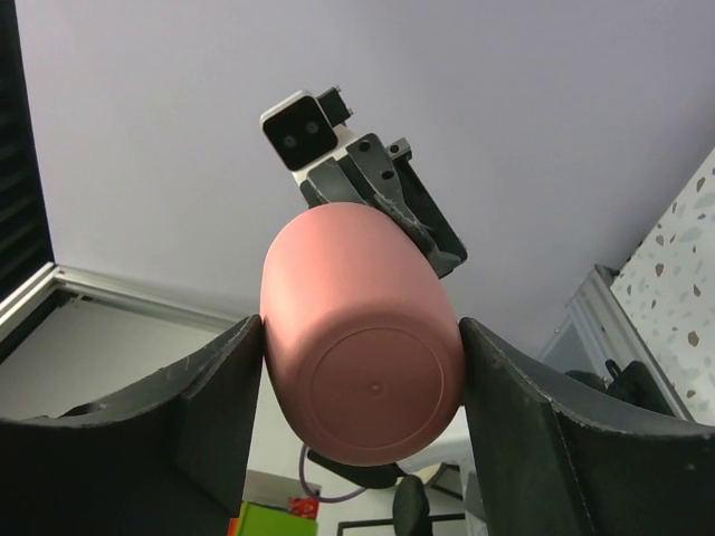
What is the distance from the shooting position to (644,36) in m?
0.524

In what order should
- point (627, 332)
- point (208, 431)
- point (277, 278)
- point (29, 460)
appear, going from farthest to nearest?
point (627, 332)
point (277, 278)
point (208, 431)
point (29, 460)

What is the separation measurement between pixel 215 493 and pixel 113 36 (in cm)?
65.7

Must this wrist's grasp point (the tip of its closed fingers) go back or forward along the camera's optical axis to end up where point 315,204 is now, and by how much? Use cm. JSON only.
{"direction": "forward", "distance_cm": 13.4}

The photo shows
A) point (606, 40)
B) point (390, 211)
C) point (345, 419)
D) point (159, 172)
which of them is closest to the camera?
point (345, 419)

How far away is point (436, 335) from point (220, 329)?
2.659 ft

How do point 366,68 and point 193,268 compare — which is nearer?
point 366,68

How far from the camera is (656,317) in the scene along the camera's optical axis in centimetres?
58.0

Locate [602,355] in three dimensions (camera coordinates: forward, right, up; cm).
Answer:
(66.2, 35.9, -12.3)

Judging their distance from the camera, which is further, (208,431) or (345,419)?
(345,419)

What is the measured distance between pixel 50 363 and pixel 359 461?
3.277 m

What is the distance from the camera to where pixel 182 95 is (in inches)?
23.68

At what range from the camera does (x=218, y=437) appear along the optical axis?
0.099 m

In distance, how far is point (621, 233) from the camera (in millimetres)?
687

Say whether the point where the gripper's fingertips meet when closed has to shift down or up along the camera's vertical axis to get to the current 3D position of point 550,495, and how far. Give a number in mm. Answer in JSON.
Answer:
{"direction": "down", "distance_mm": 19}

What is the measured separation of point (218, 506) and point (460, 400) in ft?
0.226

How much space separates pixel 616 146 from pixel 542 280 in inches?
9.57

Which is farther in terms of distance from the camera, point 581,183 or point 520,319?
point 520,319

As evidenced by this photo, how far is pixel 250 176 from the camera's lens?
669 millimetres

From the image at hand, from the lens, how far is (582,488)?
0.062 metres

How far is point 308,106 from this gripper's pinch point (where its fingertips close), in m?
0.195

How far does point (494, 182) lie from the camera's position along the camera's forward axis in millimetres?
652

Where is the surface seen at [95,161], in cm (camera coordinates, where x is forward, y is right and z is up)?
(67.0, -41.7, 17.5)

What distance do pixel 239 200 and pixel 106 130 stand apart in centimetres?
21.2

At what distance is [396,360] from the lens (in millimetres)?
116

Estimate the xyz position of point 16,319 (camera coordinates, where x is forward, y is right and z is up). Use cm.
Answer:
(71.9, -58.0, -7.5)

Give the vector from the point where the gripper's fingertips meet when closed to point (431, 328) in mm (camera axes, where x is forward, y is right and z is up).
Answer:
(-34, 18, 4)
